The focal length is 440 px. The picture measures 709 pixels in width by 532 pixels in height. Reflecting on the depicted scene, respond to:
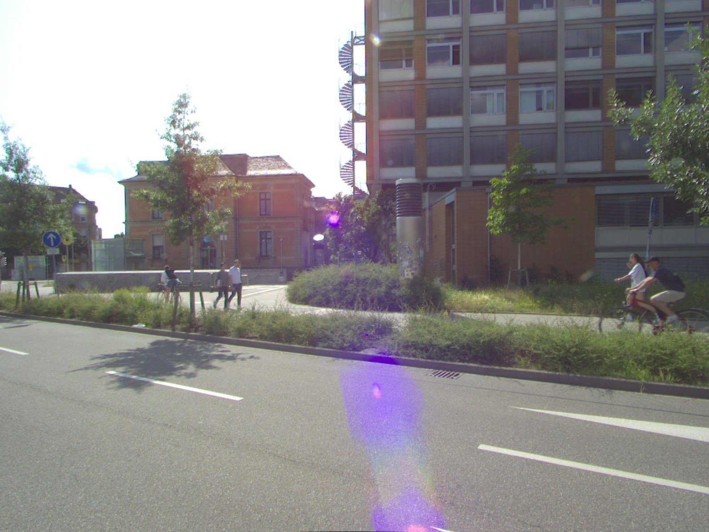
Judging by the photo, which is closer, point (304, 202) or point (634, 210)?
point (634, 210)

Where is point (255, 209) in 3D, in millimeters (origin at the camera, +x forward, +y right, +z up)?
(46946, -10733, 5821)

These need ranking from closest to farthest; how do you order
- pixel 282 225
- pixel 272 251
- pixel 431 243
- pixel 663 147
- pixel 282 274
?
1. pixel 663 147
2. pixel 431 243
3. pixel 282 274
4. pixel 282 225
5. pixel 272 251

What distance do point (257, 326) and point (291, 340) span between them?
3.48 ft

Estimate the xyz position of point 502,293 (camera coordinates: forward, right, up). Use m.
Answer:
(16.04, 5.44, -0.98)

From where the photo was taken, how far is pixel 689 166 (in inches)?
222

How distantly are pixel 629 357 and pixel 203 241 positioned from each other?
10.3m

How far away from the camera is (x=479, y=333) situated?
7363 mm

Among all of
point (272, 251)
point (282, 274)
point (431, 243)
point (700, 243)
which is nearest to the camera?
point (700, 243)

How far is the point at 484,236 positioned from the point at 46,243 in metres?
18.3

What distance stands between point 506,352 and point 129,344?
7.89m

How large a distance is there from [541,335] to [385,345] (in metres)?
2.75

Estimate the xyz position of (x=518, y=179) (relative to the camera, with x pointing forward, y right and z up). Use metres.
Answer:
(15.98, 5.96, 3.03)

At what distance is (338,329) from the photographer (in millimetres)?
8735

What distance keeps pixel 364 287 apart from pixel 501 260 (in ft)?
29.5

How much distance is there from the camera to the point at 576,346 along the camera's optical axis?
6.41 metres

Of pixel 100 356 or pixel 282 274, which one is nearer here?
pixel 100 356

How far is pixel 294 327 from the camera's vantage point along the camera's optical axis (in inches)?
374

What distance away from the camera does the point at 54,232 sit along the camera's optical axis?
15965 mm

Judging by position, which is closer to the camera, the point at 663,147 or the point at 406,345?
the point at 663,147

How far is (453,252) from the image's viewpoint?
2386 cm

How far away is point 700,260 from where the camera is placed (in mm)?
19950

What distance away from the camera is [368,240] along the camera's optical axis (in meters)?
29.1
